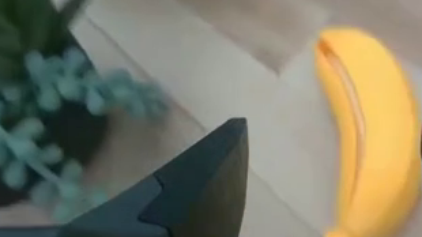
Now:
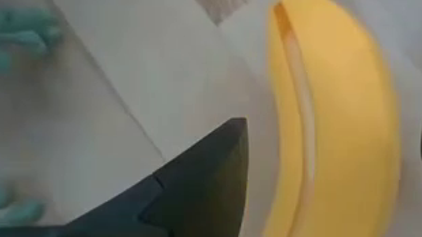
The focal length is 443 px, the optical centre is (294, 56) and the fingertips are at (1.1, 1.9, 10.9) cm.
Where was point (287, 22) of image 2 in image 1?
[328, 47]
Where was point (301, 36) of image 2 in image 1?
[340, 53]
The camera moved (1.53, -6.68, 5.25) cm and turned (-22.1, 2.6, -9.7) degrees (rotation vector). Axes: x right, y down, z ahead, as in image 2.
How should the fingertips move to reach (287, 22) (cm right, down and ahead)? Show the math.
Same point in image 1: (328, 47)
Lens distortion: small
With the camera's turn undone = (328, 47) rotated by (22.1, -2.6, 9.7) degrees = (326, -128)
Shift in y = -128 − 22 = -150 px
Pixels from centre = -128 − 56 = -184 px
Depth = (focal length × move down − pixels from centre × move ahead) ÷ shift = (443 × (-6.68) − (-184) × 5.25) ÷ (-150) = (-2959.24 − (-966)) ÷ (-150) = -1993.24 ÷ (-150) = 13.3 cm
Right of the camera = (x − centre x) × depth ÷ focal length = (287 − 294) × 13.3 ÷ 443 = -0.2 cm
Down from the camera = (y − centre y) × depth ÷ focal length = (22 − 56) × 13.3 ÷ 443 = -1.0 cm
From the fingertips = (right, down, depth) − fingertips = (-0.2, -1.0, 13.3) − (1.1, 1.9, 10.9) = (-1.3, -2.9, 2.4) cm
Between the fingers? no
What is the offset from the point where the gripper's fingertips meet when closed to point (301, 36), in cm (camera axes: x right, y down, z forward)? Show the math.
Same point in image 1: (340, 53)
Lens distortion: small
With the camera's turn undone = (340, 53) rotated by (22.1, -2.6, 9.7) degrees = (338, -119)
Shift in y = -119 − 36 = -155 px
Pixels from centre = -119 − 56 = -175 px
Depth = (focal length × move down − pixels from centre × move ahead) ÷ shift = (443 × (-6.68) − (-175) × 5.25) ÷ (-155) = (-2959.24 − (-918.75)) ÷ (-155) = -2040.49 ÷ (-155) = 13.2 cm
Right of the camera = (x − centre x) × depth ÷ focal length = (301 − 294) × 13.2 ÷ 443 = 0.2 cm
Down from the camera = (y − centre y) × depth ÷ focal length = (36 − 56) × 13.2 ÷ 443 = -0.6 cm
From the fingertips = (right, down, depth) − fingertips = (0.2, -0.6, 13.2) − (1.1, 1.9, 10.9) = (-0.9, -2.5, 2.3) cm
Between the fingers? no
